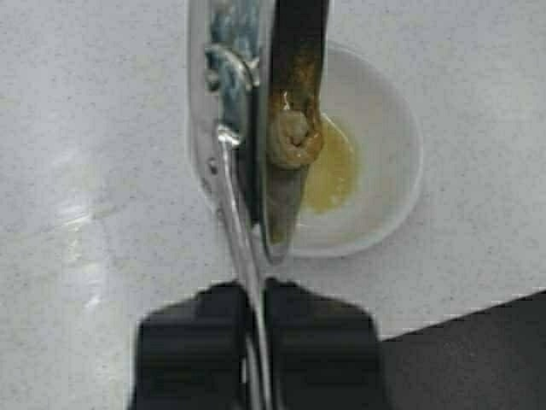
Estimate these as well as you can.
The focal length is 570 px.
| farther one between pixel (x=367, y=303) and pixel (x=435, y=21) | Pixel (x=435, y=21) |
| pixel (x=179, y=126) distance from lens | 40.2cm |
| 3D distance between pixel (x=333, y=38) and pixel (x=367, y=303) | 21.0cm |
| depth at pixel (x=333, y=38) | 44.1cm |
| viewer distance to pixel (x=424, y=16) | 45.5cm |
